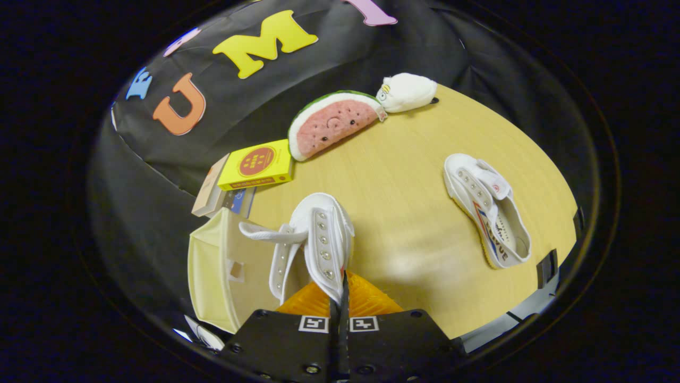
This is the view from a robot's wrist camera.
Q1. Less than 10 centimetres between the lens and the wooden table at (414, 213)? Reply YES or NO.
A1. NO

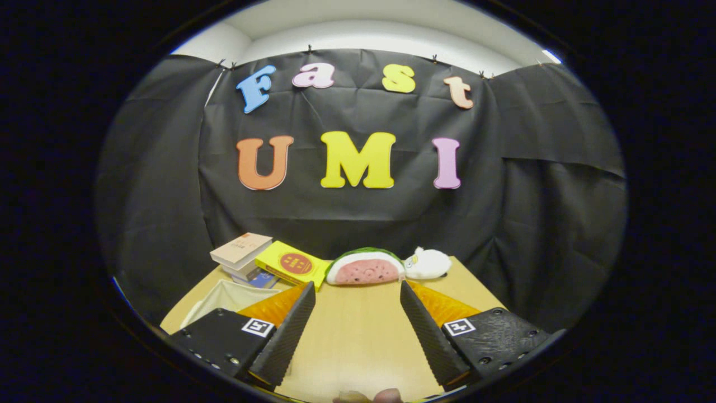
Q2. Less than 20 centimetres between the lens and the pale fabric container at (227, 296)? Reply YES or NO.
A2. NO

